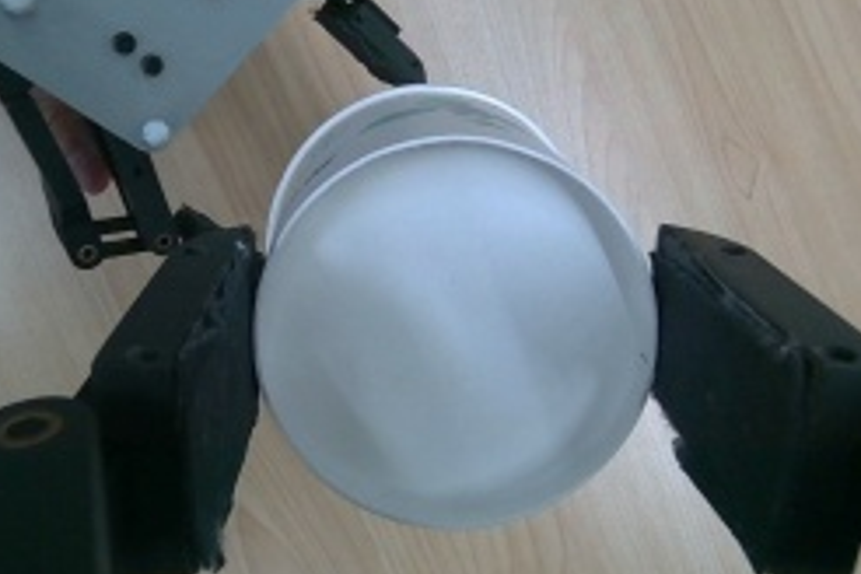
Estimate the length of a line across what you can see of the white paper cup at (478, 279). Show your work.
Physical size ≈ 4.8 cm
Edge pixels: (302, 456), (579, 179)
Size in the image = √((579 − 302)² + (456 − 179)²) = 392 px
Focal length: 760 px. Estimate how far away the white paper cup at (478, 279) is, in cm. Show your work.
Depth = focal length × physical size ÷ size in the image = 760 × 4.8 ÷ 392 = 9.3 cm
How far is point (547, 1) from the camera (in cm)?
35.6
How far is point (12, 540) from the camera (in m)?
0.06
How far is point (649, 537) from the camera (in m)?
0.36
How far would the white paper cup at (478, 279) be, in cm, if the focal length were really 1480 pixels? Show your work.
Depth = focal length × physical size ÷ size in the image = 1480 × 4.8 ÷ 392 = 18.1 cm
